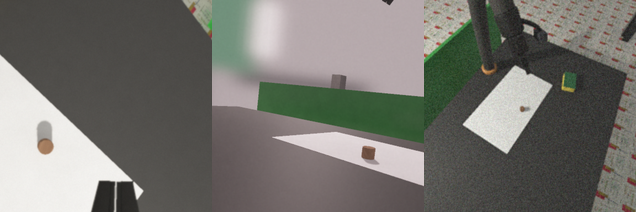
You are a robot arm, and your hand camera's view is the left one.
[request] Is the distance from the camera to the spot at pixel (175, 142) greater than the distance to the spot at pixel (59, 128)?
[reply] yes
[request] Estimate the distance from the camera to the spot at pixel (19, 178). No need to be exact.
[reply] 0.39 meters
[request] distance camera the cylinder at pixel (45, 146)
No need to be exact.
[reply] 0.39 meters
[request] How far is the spot at pixel (166, 43) from me, looking through this camera? No need to be exact.
[reply] 0.52 meters
